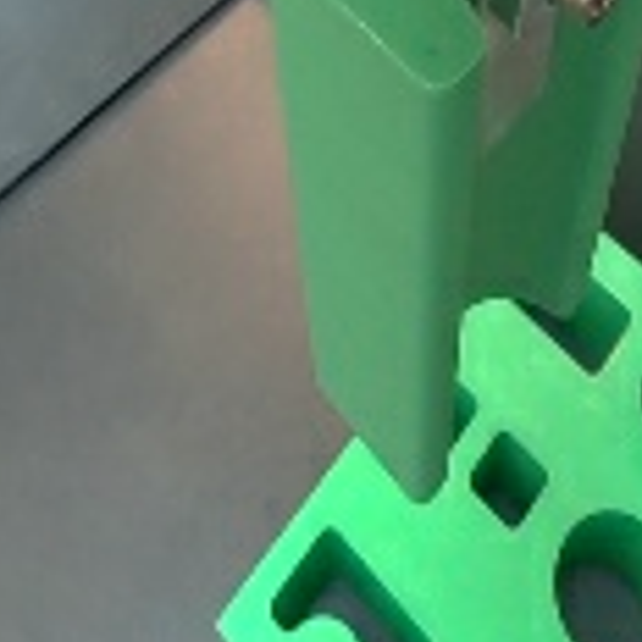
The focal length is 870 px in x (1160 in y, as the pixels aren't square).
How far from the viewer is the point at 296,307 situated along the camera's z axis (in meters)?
0.484

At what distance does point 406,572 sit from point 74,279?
0.240 metres

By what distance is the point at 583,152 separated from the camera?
0.161m

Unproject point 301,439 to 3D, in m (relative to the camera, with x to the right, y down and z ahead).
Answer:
(-0.009, 0.045, 0.454)

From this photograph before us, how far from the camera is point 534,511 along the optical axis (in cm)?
37.7

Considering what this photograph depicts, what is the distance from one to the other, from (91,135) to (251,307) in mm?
143

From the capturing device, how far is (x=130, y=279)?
0.499 m

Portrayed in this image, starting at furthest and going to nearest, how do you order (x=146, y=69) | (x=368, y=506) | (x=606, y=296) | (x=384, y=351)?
(x=146, y=69) → (x=606, y=296) → (x=368, y=506) → (x=384, y=351)

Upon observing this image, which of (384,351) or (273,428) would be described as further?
(273,428)

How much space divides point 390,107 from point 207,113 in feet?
1.469

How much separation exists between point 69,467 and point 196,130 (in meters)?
0.174

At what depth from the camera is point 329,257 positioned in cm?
14.9

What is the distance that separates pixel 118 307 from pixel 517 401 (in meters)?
0.227

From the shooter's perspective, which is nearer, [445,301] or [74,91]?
[445,301]

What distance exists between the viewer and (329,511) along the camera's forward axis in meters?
0.385

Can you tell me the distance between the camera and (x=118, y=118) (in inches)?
21.52

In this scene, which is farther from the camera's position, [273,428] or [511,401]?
[273,428]

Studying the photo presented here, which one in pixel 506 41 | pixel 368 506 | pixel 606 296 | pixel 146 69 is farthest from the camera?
pixel 146 69

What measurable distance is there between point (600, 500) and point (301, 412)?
15.8 centimetres

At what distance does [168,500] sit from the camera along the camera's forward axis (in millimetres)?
446

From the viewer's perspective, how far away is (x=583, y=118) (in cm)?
15.5

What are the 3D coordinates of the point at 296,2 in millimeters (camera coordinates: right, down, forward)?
(-3, -33, 116)

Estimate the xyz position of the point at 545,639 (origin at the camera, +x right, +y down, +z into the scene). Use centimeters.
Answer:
(9.2, 9.8, 35.7)
